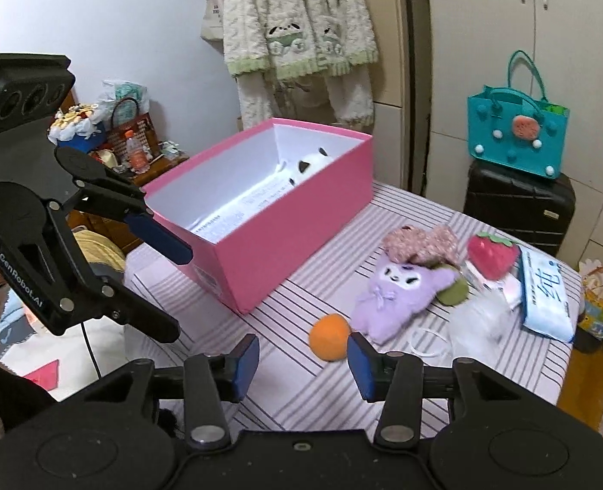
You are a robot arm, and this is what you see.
[INFO] the black suitcase at column 517, row 206 distance from the teal tote bag at column 517, row 137 (inches): 8
[INFO] camera proximity the orange plush ball at column 330, row 331 vs the black suitcase at column 517, row 206: orange plush ball
[INFO] the blue-and-white tissue packet at column 545, row 296 to the orange plush ball at column 330, row 331 dist (inches): 10
[INFO] the surface at column 343, row 106–the surface at column 96, row 450 distance (inches): 53
[INFO] Distance (the surface at column 196, row 431, the surface at column 90, row 118) (inches): 49
[INFO] camera depth of the blue-and-white tissue packet at column 545, row 296 (inches): 11
[INFO] the teal tote bag at column 517, row 137 depth (inches): 27
